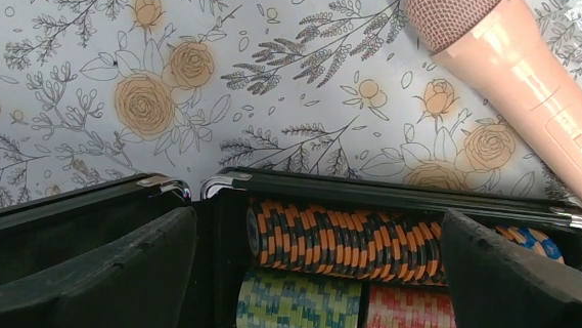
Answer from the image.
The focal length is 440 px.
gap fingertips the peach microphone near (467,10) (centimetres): 11.0
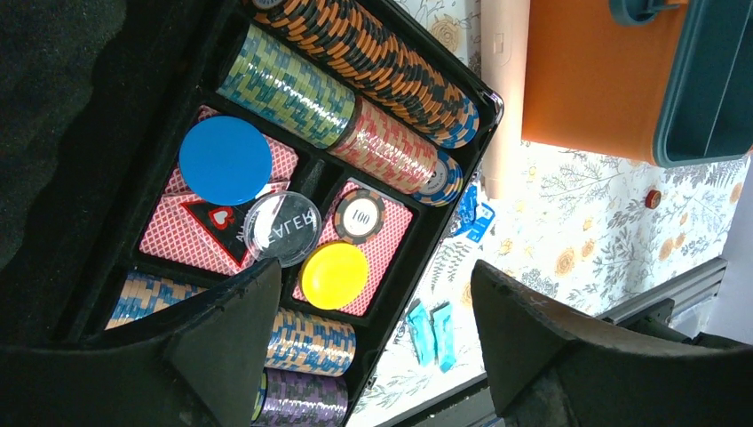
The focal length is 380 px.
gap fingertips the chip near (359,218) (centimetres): 12.0
